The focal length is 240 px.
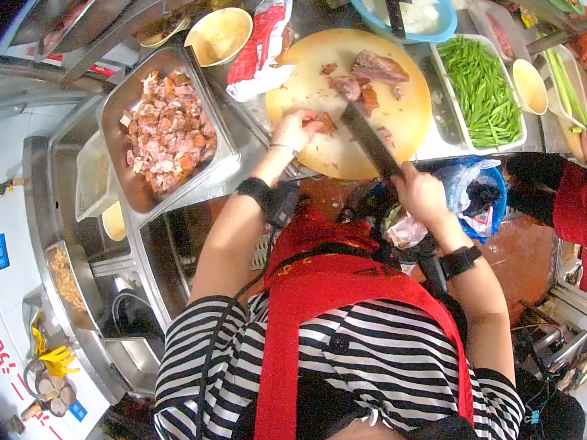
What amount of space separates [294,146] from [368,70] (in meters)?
0.24

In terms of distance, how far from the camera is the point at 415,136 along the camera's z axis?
1.491ft

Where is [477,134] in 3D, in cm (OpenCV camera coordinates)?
(40.2, -20.0, 40.4)

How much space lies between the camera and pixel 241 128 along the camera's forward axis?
521 millimetres

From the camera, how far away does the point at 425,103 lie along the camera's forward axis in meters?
0.43

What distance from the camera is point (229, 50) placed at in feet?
1.57

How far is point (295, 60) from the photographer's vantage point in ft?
1.48

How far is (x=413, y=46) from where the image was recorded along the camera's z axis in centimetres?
43.7

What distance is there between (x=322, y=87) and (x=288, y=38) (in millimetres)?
146

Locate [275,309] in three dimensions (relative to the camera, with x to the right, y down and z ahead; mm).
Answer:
(-18, 83, 215)

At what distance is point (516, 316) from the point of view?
1.24 metres

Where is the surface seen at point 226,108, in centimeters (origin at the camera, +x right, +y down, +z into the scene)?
(-16.2, -26.1, 51.6)

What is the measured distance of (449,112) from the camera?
1.515 ft

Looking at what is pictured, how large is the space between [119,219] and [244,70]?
64.1cm

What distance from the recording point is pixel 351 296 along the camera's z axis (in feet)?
0.77
